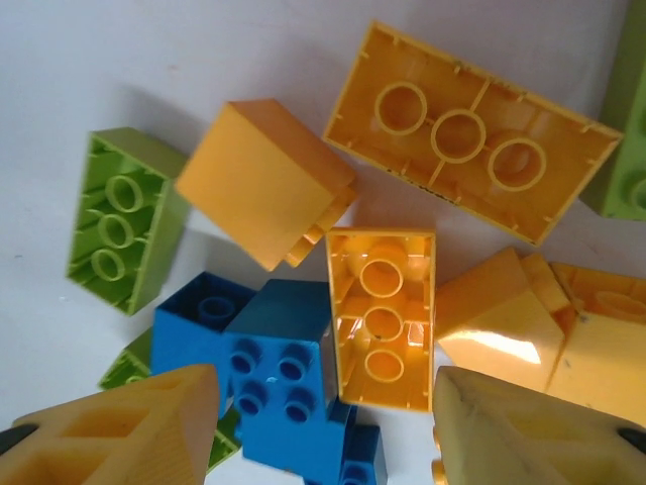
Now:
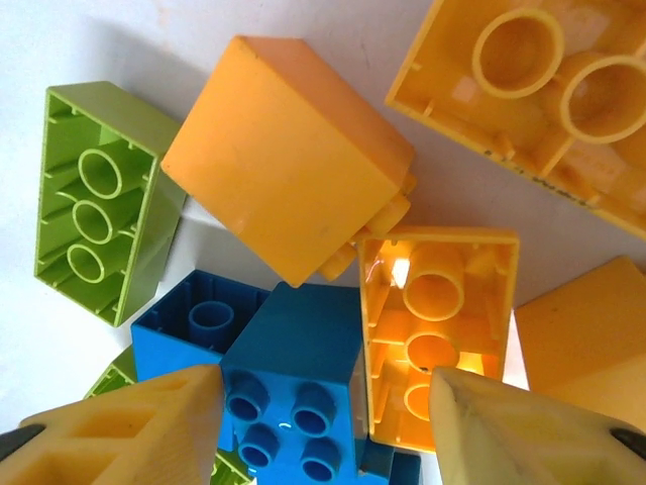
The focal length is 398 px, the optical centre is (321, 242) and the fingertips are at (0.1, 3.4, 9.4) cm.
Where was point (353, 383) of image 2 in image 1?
[323, 342]
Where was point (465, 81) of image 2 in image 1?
[374, 125]
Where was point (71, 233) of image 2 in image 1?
[98, 241]
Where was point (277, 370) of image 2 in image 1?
[267, 334]
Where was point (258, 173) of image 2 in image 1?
[243, 190]
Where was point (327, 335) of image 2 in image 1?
[301, 313]
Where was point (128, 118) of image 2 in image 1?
[147, 153]
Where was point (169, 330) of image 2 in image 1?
[184, 315]
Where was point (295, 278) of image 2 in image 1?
[270, 264]
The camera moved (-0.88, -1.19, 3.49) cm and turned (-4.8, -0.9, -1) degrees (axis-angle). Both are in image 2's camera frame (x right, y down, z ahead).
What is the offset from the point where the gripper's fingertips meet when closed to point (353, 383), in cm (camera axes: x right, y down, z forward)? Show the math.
Same point in image 1: (323, 342)
Lens distortion: small
Corrected for the turn = (323, 342) rotated by (4.8, 0.9, 1) degrees = (328, 307)
Shift in y = 307 - 383 = -76 px
Pixels from centre = 307 - 242 = 65 px
Depth = (focal length · move down - pixels from centre · move ahead) / shift = (398 · (-1.19) - 65 · 3.49) / (-76) = (-473.62 - 226.85) / (-76) = -700.47 / (-76) = 9.2 cm
Right of the camera = (x - centre x) · depth / focal length = (353 - 321) · 9.2 / 398 = 0.7 cm
Down from the camera = (y - centre y) · depth / focal length = (383 - 242) · 9.2 / 398 = 3.3 cm
Offset = (right, down, depth) - fingertips = (0.7, 3.3, 9.2) - (0.1, 3.4, 9.4) = (0.6, -0.1, -0.2) cm
Between the fingers? yes
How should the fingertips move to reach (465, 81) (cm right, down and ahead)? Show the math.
Same point in image 1: (374, 125)
Lens distortion: small
Corrected for the turn = (374, 125) rotated by (4.8, 0.9, 1) degrees = (384, 88)
Shift in x = 384 - 465 = -81 px
Pixels from centre = 384 - 321 = 63 px
Depth = (focal length · move right - pixels from centre · move ahead) / shift = (398 · (-0.88) - 63 · 3.49) / (-81) = (-350.24 - 219.87) / (-81) = -570.11 / (-81) = 7.0 cm
Right of the camera = (x - centre x) · depth / focal length = (465 - 321) · 7.0 / 398 = 2.5 cm
Down from the camera = (y - centre y) · depth / focal length = (81 - 242) · 7.0 / 398 = -2.8 cm
Offset = (right, down, depth) - fingertips = (2.5, -2.8, 7.0) - (0.1, 3.4, 9.4) = (2.4, -6.2, -2.4) cm
Between the fingers? no
